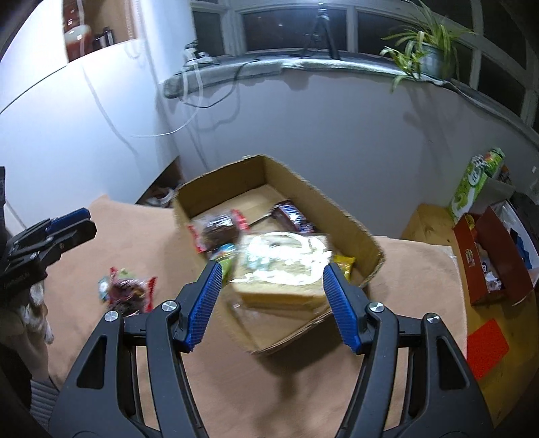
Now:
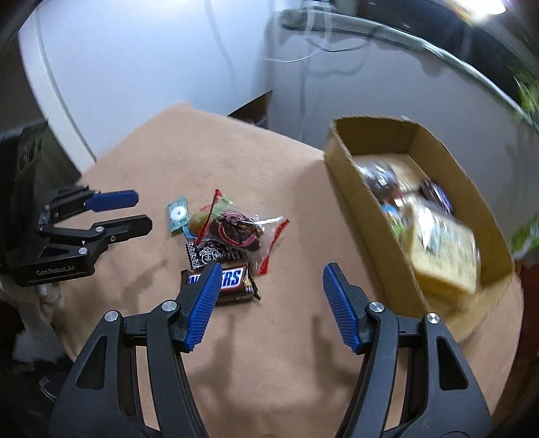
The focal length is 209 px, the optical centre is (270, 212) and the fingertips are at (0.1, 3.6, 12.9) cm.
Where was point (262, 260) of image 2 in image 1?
[146, 306]
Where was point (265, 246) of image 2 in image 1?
[146, 296]
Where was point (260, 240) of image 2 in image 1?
[142, 293]
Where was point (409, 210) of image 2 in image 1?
[240, 243]
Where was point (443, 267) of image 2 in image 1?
[273, 282]
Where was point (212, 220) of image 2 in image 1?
[111, 287]
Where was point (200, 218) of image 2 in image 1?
[110, 288]
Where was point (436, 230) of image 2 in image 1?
[265, 253]
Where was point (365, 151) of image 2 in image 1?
[217, 201]
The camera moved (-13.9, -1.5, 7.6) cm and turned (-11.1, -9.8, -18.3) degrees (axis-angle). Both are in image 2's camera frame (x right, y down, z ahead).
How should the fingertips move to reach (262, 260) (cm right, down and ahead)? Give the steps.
In image 1: (146, 306)
Lens distortion: too large to triangulate
Estimated depth: about 18.1 cm
Right of the camera = (x - centre x) * depth / focal length = (262 - 270) * 18.1 / 209 = -0.7 cm
Down from the camera = (y - centre y) * depth / focal length = (260 - 212) * 18.1 / 209 = 4.2 cm
From the fingertips = (right, down, depth) - fingertips = (-0.7, 4.2, 18.1) - (0.1, 3.6, 12.9) = (-0.8, 0.6, 5.2) cm
Would the fingertips close on that exact spot? no
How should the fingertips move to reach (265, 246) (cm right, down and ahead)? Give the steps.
In image 1: (146, 296)
Lens distortion: too large to triangulate
Estimated depth: about 18.8 cm
Right of the camera = (x - centre x) * depth / focal length = (265 - 270) * 18.8 / 209 = -0.4 cm
Down from the camera = (y - centre y) * depth / focal length = (246 - 212) * 18.8 / 209 = 3.1 cm
From the fingertips = (right, down, depth) - fingertips = (-0.4, 3.1, 18.8) - (0.1, 3.6, 12.9) = (-0.5, -0.5, 5.9) cm
Would the fingertips close on that exact spot? no
